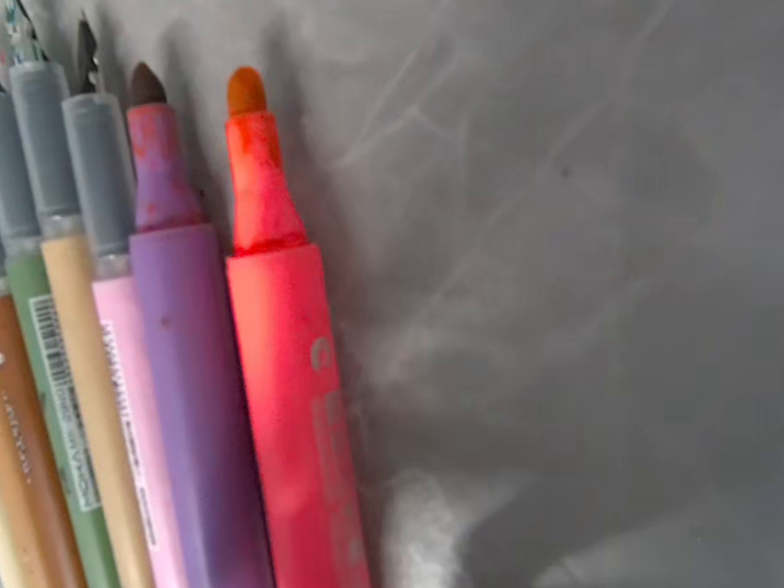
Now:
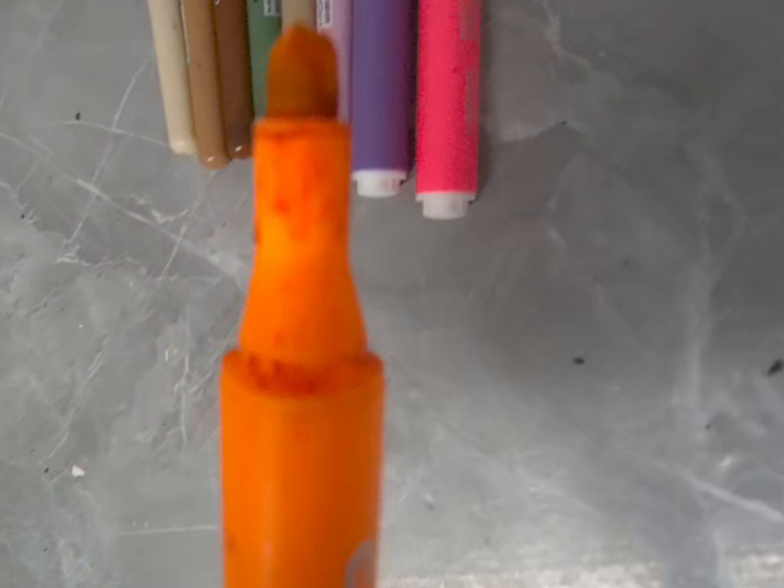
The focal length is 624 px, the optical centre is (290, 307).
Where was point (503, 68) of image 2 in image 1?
out of view
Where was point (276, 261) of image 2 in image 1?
moved
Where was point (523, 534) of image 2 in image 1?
out of view
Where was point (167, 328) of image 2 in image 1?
out of view
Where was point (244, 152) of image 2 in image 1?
out of view
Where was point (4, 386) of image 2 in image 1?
out of view
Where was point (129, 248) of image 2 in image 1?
out of view
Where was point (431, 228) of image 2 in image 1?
out of view
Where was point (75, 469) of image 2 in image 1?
out of view
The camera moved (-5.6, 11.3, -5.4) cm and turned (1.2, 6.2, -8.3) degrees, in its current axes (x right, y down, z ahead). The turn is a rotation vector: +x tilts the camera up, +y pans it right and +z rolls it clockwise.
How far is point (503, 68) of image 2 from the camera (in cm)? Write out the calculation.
Match in image 1: out of view, so can't triangulate
Depth ≈ 16.2 cm
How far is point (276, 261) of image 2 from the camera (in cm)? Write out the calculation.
Match in image 1: it moved, so can't triangulate
Depth ≈ 5.3 cm
